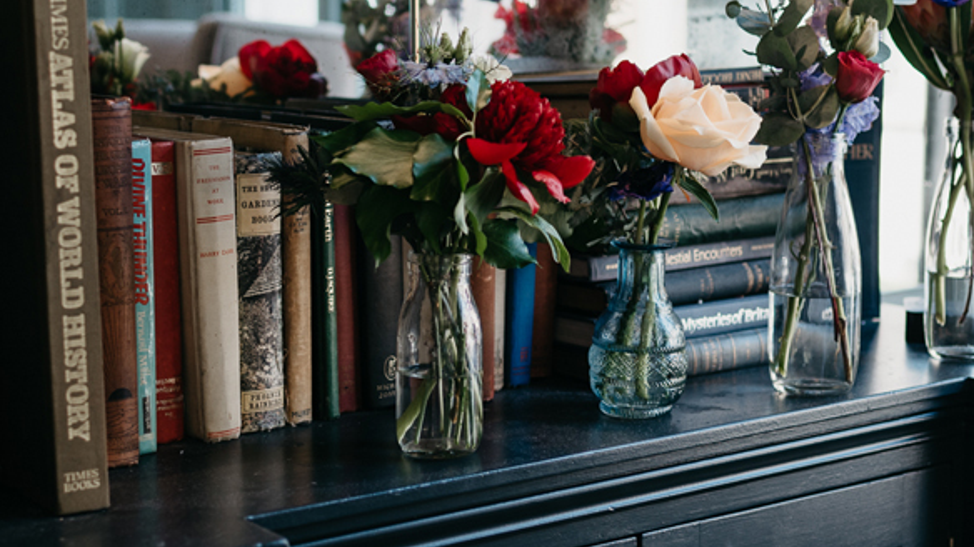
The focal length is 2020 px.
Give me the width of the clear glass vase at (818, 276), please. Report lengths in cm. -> Around 7.5 cm, I'd say.
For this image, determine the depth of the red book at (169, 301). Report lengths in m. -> Maybe 1.507 m.
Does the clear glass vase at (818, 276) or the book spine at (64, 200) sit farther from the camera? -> The clear glass vase.
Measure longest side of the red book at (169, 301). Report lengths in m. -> About 0.222 m.
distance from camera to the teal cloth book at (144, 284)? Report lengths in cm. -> Maybe 147.0 cm.
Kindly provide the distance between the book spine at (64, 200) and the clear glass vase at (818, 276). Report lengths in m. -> They're about 0.688 m apart.
